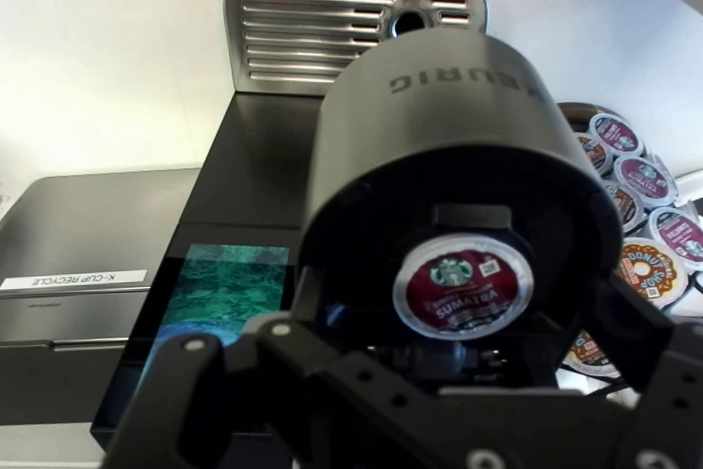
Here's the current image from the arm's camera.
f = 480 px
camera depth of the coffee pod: 17 centimeters
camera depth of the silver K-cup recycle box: 42 centimeters
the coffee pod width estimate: 5 centimeters
